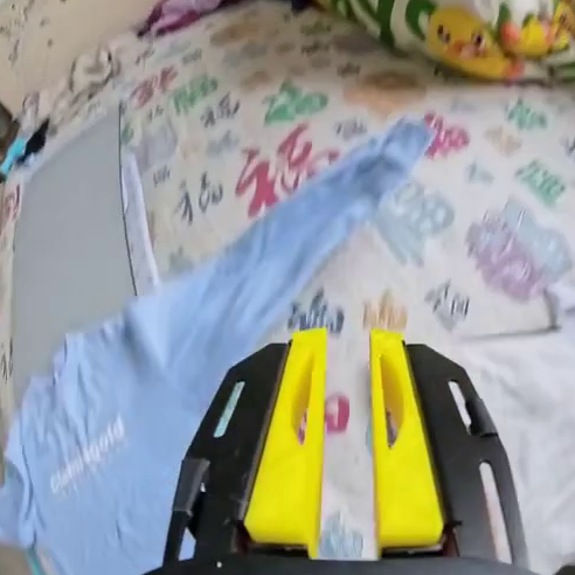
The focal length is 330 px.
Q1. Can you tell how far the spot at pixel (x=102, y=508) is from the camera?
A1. 58.1 centimeters

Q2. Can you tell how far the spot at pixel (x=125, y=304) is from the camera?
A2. 76.1 centimeters

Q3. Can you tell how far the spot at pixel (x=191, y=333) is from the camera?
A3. 68.3 centimeters

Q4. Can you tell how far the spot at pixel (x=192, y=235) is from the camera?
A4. 78.3 centimeters

